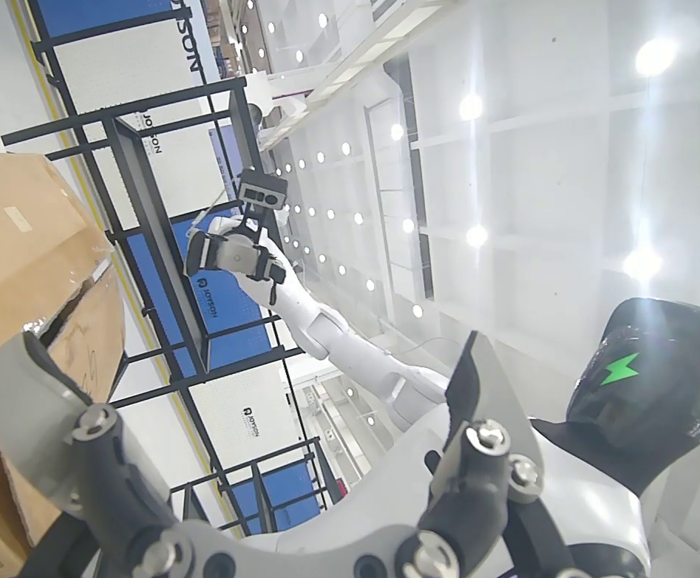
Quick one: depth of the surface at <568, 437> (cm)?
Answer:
It's roughly 49.4cm from the lens.
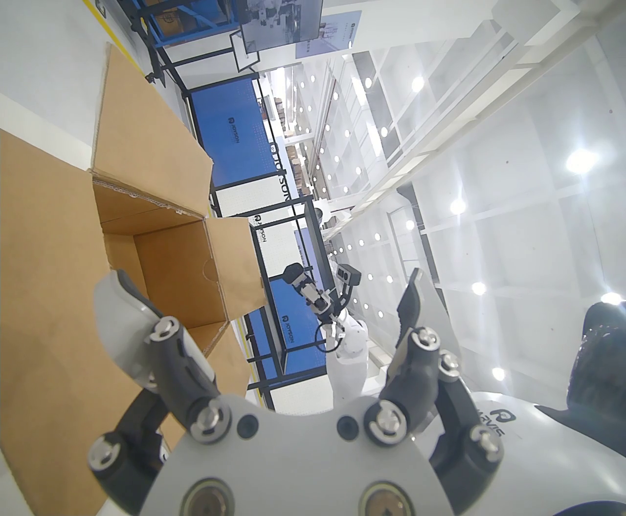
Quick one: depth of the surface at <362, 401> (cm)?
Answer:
It's roughly 6.3cm from the lens.
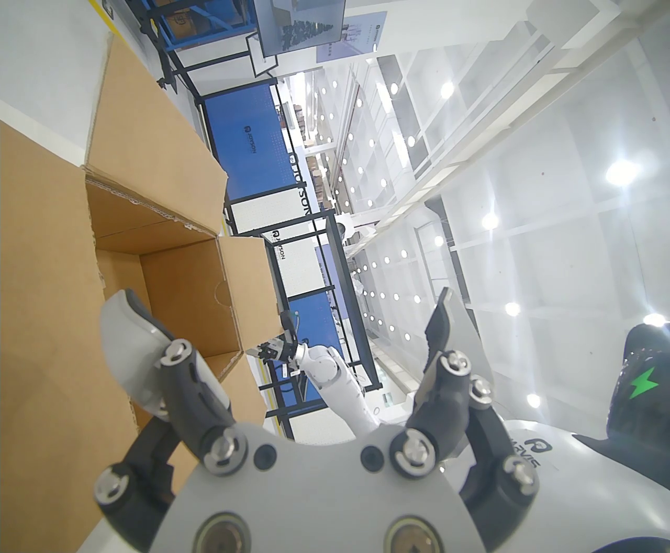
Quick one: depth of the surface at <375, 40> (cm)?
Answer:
It's roughly 288.4cm from the lens.
